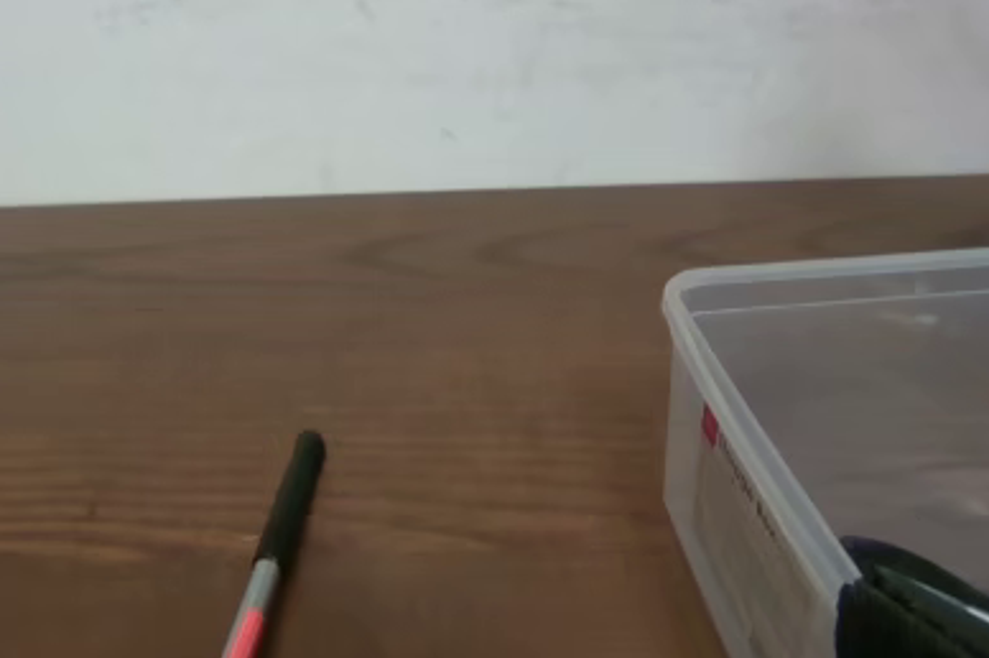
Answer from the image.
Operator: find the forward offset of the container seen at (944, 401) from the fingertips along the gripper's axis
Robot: about 235 millimetres
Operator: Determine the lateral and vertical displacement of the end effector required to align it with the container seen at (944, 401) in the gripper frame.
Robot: right 223 millimetres; down 115 millimetres
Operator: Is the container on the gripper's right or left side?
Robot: right
